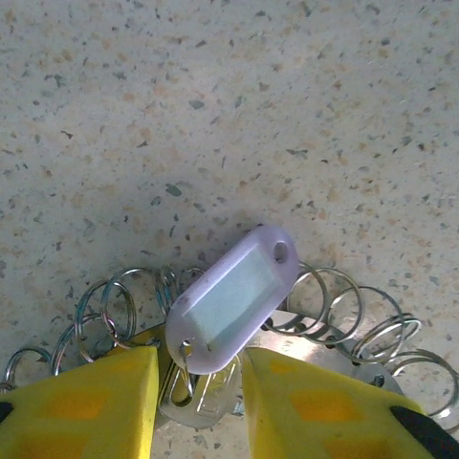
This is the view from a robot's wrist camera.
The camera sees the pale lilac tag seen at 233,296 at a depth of 9.8 centimetres.
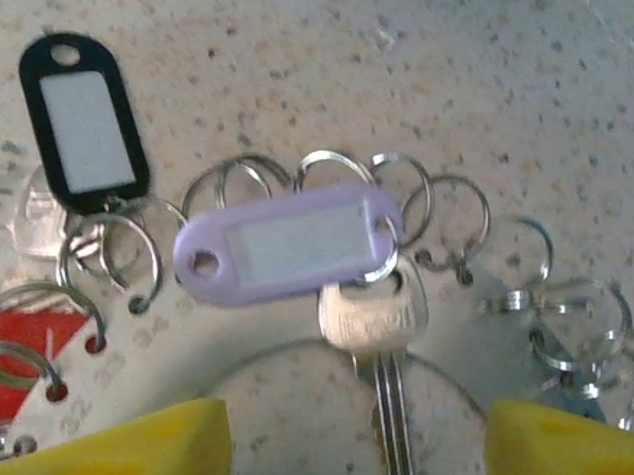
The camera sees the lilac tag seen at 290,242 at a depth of 12.5 centimetres.
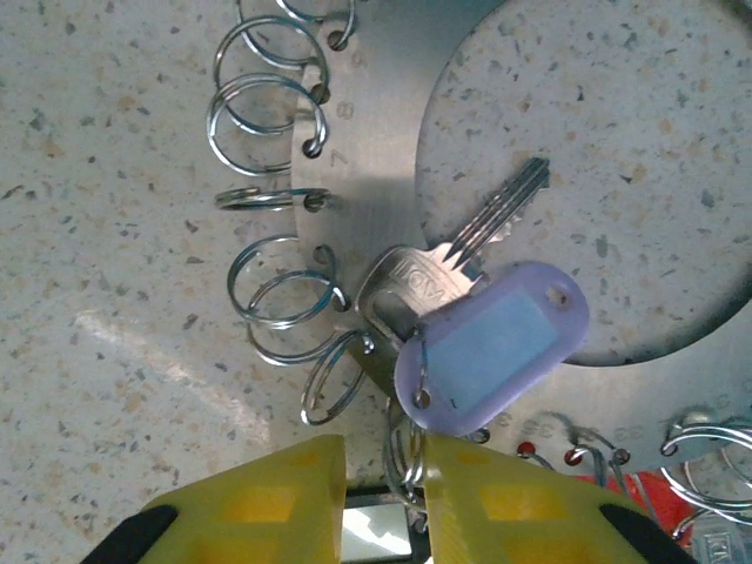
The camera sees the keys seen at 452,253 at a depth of 10.5 centimetres.
